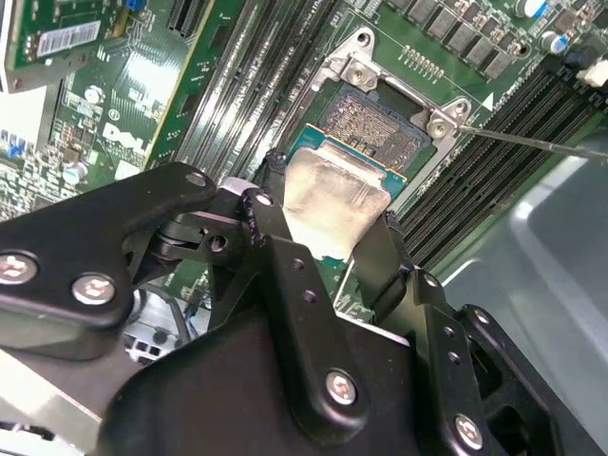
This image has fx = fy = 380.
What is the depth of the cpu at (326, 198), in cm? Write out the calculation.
Real size ≈ 4.0 cm
Endpoints: (285, 175), (371, 224)
Size in the image = √((371 - 285)² + (224 - 175)²) = 99 px
Depth = focal length × real size / size in the image = 380 × 4.0 / 99 = 15.4 cm
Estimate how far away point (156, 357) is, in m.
0.28
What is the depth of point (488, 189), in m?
0.20
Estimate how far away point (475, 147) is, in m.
0.18
